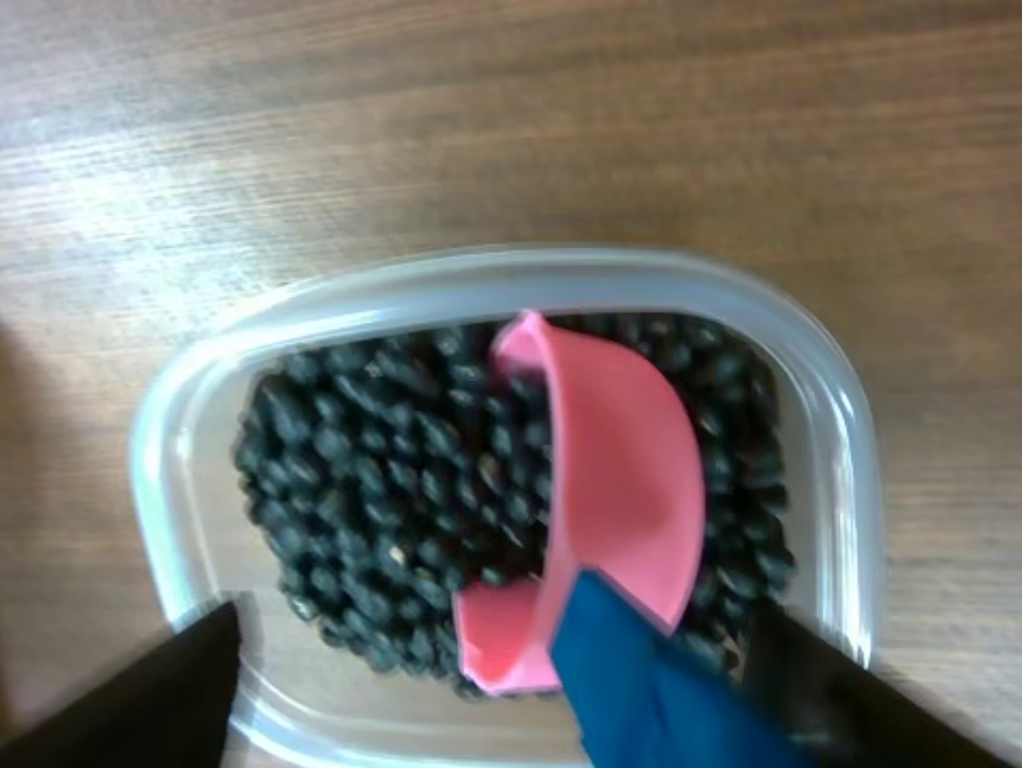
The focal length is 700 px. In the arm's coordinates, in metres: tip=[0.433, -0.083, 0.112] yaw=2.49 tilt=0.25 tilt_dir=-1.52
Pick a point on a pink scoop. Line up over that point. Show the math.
Pink scoop: at (627, 516)
Where the gripper would land: (550, 477)
Gap right in the image ~ 0.017 m
Gap up in the image ~ -0.001 m
Image right, in the arm's axes = (cos(yaw), sin(yaw)) = (cos(2.49), sin(2.49)) = (-0.795, 0.606)
Image up, in the arm's axes = (-sin(yaw), cos(yaw)) = (-0.606, -0.795)
Move = gap right * image right + gap up * image up = 0.017 * (-0.795, 0.606) + (-0.001) * (-0.606, -0.795) = (-0.013, 0.011) m
Target = tip + move = (0.433, -0.083) + (-0.013, 0.011) = (0.420, -0.072) m
Length of the move = sqrt((-0.013)**2 + 0.011**2) = 0.017 m
Lined up already (within 0.02 m)? 0.017 < 0.02, so yes
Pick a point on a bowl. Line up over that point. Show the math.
Bowl: at (336, 717)
Where the gripper would land: (550, 477)
Gap right in the image ~ -0.052 m
Gap up in the image ~ -0.067 m
Image right, in the arm's axes = (cos(yaw), sin(yaw)) = (cos(2.49), sin(2.49)) = (-0.795, 0.606)
Image up, in the arm's axes = (-sin(yaw), cos(yaw)) = (-0.606, -0.795)
Move = gap right * image right + gap up * image up = -0.052 * (-0.795, 0.606) + (-0.067) * (-0.606, -0.795) = (0.082, 0.022) m
Target = tip + move = (0.433, -0.083) + (0.082, 0.022) = (0.515, -0.061) m
Length of the move = sqrt(0.082**2 + 0.022**2) = 0.085 m
Lined up already (within 0.02 m)? 0.085 >= 0.02, so no
